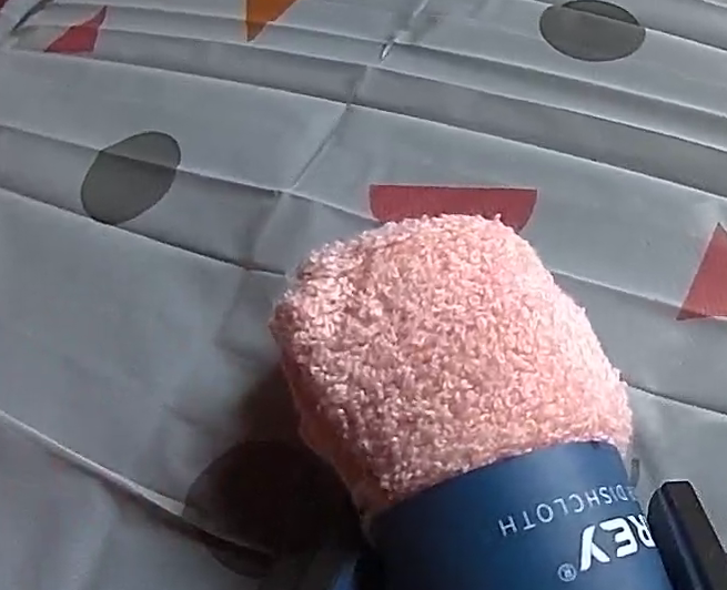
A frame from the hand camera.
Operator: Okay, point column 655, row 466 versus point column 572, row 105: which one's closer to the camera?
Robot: Point column 655, row 466
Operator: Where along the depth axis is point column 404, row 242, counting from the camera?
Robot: 10.7 cm
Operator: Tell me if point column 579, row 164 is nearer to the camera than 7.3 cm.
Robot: No
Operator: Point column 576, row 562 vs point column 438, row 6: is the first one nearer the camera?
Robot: Yes
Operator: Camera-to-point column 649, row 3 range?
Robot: 18.0 cm
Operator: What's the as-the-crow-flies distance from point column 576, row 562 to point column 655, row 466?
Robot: 4.8 cm
